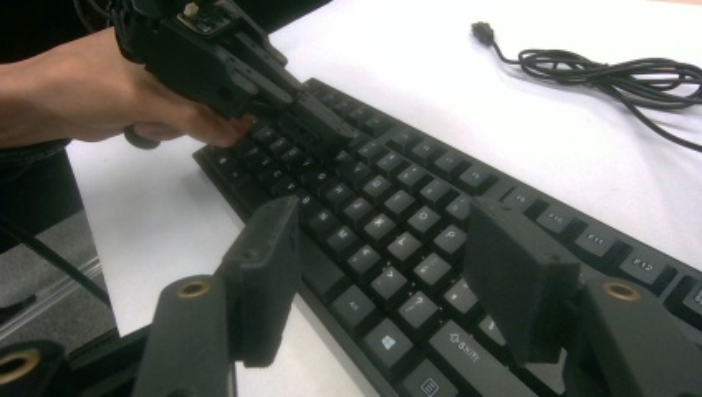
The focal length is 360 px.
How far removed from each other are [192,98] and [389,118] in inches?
5.16

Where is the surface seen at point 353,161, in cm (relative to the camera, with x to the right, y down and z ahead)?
(0.2, -2.4, 23.5)

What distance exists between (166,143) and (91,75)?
140 millimetres

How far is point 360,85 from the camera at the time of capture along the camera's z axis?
341 mm

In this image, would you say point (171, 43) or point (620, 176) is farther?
point (620, 176)

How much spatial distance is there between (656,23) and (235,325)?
401 millimetres

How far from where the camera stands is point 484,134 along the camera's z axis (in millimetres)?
257

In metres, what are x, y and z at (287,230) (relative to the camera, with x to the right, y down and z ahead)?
(-0.015, 0.008, 0.085)

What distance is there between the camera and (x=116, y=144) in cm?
36.3

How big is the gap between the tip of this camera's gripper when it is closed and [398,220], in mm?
88

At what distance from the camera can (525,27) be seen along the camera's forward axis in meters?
0.347

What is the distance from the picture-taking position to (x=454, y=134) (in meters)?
0.264

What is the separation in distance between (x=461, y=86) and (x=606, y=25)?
0.483 feet

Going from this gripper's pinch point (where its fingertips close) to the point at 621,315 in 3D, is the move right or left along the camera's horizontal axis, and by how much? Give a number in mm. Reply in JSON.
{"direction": "right", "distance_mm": 36}

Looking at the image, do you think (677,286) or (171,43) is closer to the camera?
(677,286)

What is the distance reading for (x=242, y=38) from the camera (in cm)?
21.4

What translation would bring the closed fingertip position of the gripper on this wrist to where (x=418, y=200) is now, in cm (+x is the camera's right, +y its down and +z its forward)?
(3.0, -0.5, 9.4)

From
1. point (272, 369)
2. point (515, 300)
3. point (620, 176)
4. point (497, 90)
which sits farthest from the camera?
point (497, 90)

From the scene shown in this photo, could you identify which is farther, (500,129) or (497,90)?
(497,90)

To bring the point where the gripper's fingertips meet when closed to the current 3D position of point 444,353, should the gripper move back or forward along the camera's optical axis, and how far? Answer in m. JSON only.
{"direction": "forward", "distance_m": 0.033}

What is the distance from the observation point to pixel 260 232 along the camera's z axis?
0.081m

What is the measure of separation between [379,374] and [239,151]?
0.636 ft

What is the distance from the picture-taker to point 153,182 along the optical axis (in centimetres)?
30.6

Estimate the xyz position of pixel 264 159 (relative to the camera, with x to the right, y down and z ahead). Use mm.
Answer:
(-62, -28, 261)

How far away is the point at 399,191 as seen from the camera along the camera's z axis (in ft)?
0.680

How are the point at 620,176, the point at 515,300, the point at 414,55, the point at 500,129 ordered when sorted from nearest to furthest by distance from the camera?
the point at 515,300 < the point at 620,176 < the point at 500,129 < the point at 414,55
